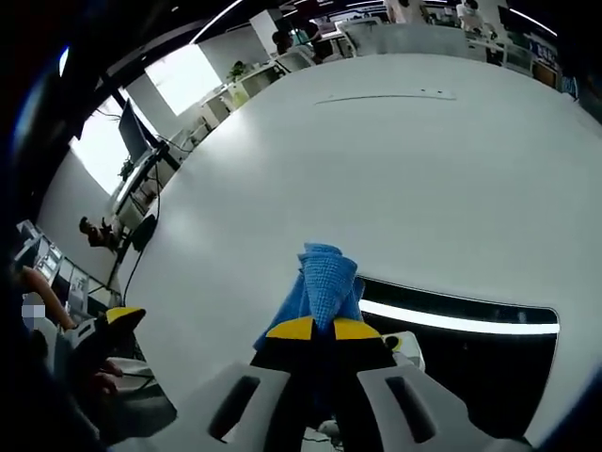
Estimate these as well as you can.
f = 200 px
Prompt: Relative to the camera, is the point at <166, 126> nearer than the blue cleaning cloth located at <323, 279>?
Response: No.

